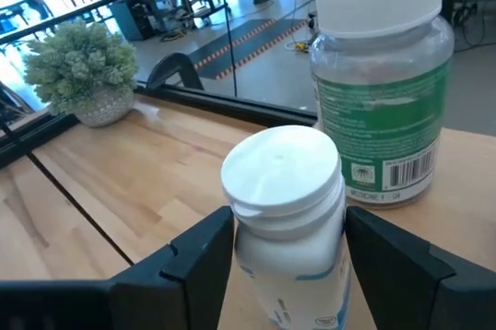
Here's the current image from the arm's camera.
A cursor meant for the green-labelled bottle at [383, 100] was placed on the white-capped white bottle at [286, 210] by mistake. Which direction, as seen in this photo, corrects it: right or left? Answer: right
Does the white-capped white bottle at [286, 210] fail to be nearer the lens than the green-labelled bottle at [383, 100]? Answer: no
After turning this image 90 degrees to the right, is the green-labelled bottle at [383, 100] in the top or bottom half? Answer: bottom
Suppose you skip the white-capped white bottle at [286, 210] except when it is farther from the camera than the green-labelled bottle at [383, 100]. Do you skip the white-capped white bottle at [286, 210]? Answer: yes
